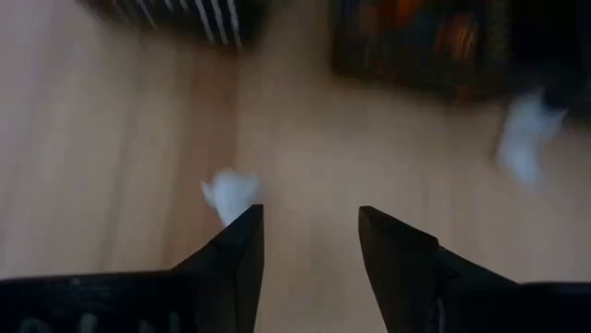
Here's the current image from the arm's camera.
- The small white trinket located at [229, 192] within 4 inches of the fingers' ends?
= Yes
